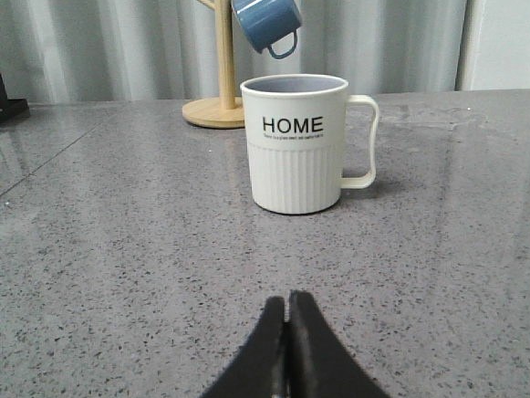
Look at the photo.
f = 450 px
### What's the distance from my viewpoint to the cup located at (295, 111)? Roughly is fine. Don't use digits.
Twelve inches.

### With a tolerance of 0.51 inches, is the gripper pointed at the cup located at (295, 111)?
No.

